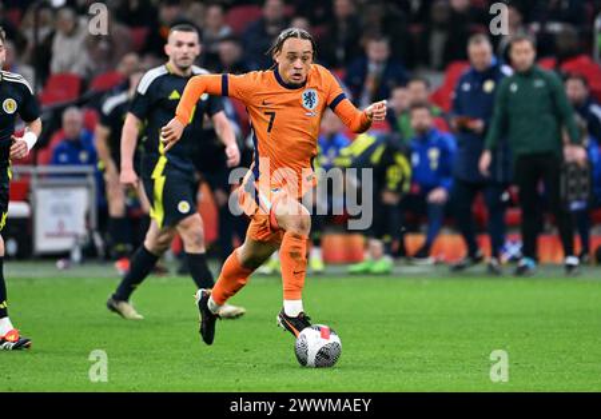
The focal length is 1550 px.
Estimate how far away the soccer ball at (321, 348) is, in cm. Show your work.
Edges: (294, 346), (342, 346)
Actual size ≈ 30.3 cm
Size in pixels = 342 - 294 = 48 px
Depth = focal length × actual size / size in pixels = 1550 × 30.3 / 48 = 978.4 cm
